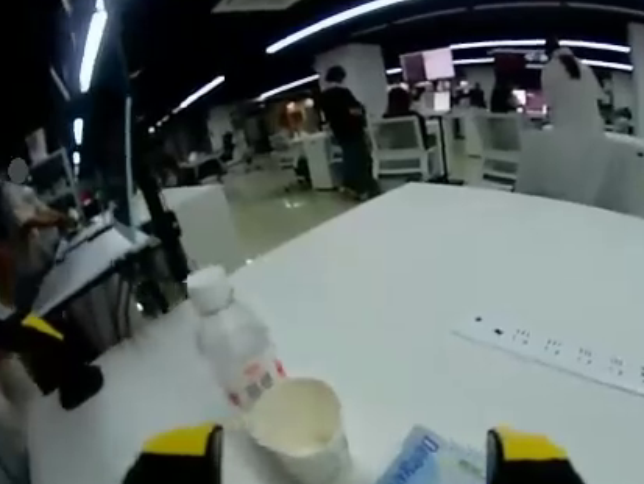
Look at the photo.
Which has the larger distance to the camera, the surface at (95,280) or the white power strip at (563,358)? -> I'd go with the surface at (95,280).
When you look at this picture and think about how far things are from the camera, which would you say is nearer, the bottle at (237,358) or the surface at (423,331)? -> It looks like the bottle at (237,358) is nearer.
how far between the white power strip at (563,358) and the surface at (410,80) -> 350.2 centimetres or so.
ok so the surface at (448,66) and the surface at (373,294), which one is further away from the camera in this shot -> The farther one is the surface at (448,66).
